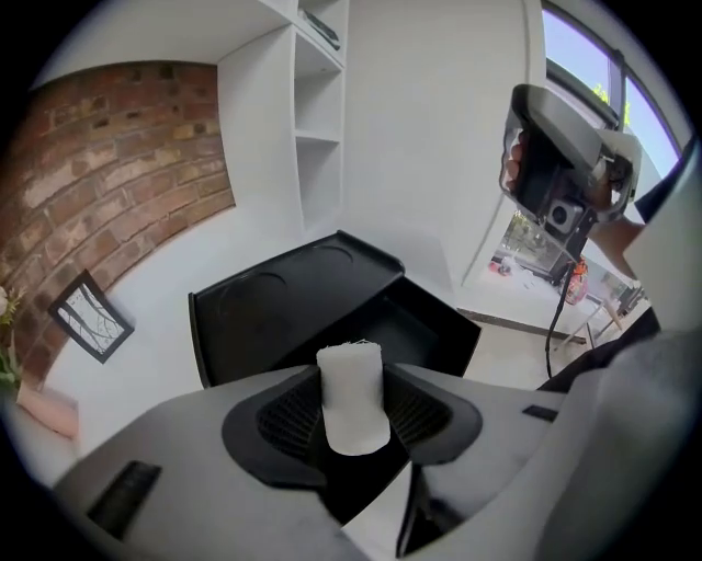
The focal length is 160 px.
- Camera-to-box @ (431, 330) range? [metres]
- The z-distance from the camera to the box @ (431, 330) is 0.218 metres.
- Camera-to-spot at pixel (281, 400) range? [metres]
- The z-distance from the camera to the spot at pixel (281, 400) is 0.068 metres.
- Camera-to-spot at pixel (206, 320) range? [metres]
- The z-distance from the camera to the spot at pixel (206, 320) is 0.145 metres.
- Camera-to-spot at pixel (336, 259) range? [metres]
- The z-distance from the camera to the spot at pixel (336, 259) is 0.235 metres.
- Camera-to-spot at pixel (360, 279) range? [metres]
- The z-distance from the camera to the spot at pixel (360, 279) is 0.206 metres.
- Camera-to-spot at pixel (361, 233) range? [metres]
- The z-distance from the camera to the spot at pixel (361, 233) is 0.491 metres.
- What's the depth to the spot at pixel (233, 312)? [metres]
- The spot at pixel (233, 312) appears at a camera distance of 0.158 metres.
